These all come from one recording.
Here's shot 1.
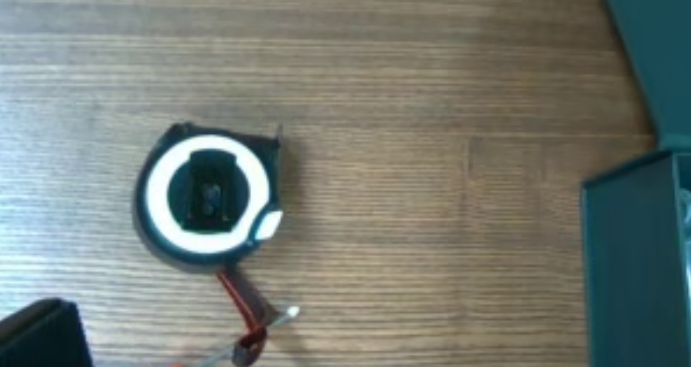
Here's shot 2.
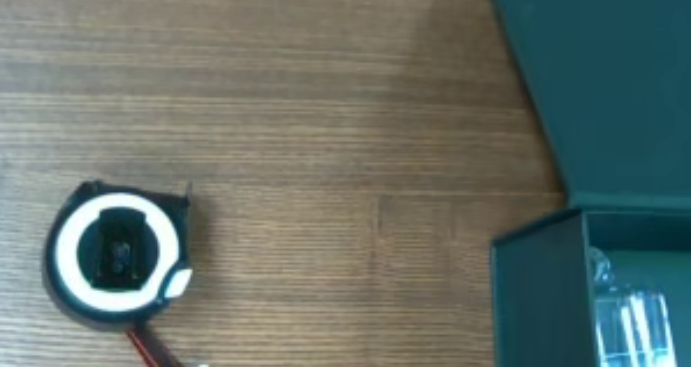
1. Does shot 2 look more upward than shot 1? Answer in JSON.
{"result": "yes"}
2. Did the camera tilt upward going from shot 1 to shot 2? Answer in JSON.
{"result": "yes"}
